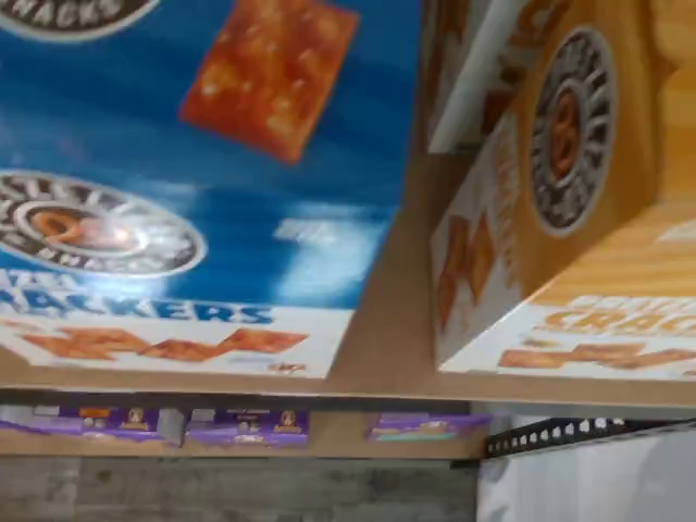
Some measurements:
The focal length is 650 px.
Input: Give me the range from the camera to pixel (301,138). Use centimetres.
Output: 12.8
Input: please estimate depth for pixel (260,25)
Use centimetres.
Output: 13.1
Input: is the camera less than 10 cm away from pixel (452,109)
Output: nope
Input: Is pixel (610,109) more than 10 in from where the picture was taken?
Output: nope
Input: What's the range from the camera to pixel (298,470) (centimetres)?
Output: 99.9
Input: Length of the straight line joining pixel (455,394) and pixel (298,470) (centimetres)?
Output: 72.1
